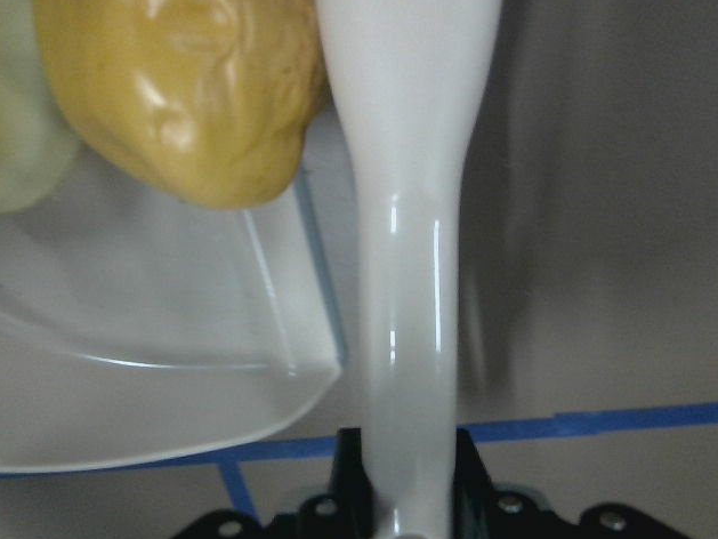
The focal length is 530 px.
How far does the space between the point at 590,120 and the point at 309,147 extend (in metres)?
0.086

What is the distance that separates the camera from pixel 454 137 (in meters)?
0.115

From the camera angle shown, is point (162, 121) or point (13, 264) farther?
point (13, 264)

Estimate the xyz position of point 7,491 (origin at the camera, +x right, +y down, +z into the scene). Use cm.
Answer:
(-17.1, 10.8, 25.9)

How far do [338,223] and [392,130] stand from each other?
7.1cm

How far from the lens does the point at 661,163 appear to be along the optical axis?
15.9 cm

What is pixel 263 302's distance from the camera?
0.655ft

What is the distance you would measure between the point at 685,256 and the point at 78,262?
0.216 meters

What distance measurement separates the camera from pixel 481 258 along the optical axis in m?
0.181

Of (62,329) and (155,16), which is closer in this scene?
(155,16)

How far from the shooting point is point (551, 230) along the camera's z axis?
0.172 metres

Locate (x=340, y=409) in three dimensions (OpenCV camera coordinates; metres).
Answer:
(-0.007, 0.057, 0.217)

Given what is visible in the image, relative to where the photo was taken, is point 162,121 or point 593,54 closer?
point 162,121

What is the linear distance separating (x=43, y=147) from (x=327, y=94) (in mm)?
103

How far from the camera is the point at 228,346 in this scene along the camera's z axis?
210mm

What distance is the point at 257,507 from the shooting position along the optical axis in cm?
24.8

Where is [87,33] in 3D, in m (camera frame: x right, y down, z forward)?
(-0.062, -0.054, 0.121)

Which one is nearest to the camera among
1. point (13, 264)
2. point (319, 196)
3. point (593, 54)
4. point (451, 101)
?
point (451, 101)

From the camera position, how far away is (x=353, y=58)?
0.112 metres

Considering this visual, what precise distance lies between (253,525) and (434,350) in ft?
0.174

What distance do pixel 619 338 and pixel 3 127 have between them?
219 mm

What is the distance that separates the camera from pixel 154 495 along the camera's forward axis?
253 millimetres

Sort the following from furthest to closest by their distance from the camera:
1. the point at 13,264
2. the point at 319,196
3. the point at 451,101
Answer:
the point at 13,264 → the point at 319,196 → the point at 451,101
